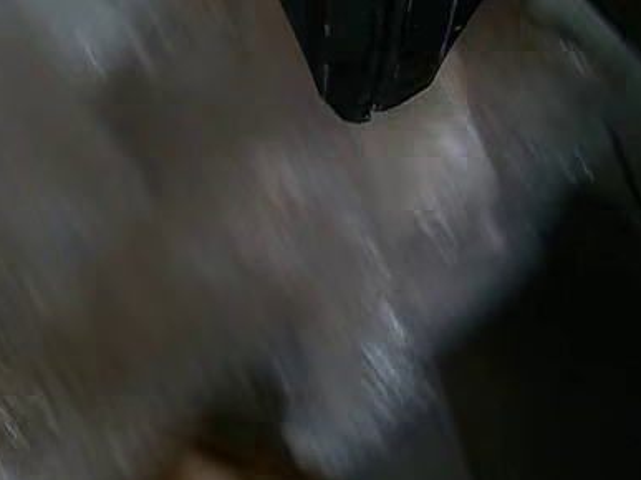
Operator: Say whether pixel column 448, row 27 is located less than 20 cm from the camera that shot this. Yes or no?
Robot: Yes
Operator: What is the distance between the camera and pixel column 391, row 30? I need it in centimeters.
Robot: 8.1 cm
Operator: When you look at this photo, can you tell me which of the two, pixel column 380, row 48 or pixel column 348, row 101, is positioned farther away from the camera that took it?
Robot: Pixel column 348, row 101
Operator: If I drew a straight line from pixel column 448, row 27 to pixel column 348, row 101, how long would it be? I need it in centimeters.
Robot: 2.6 cm
Operator: Roughly how far is pixel column 391, row 30 from pixel column 380, row 48 in the actual scene? I need it in centimeters.
Robot: 0.4 cm
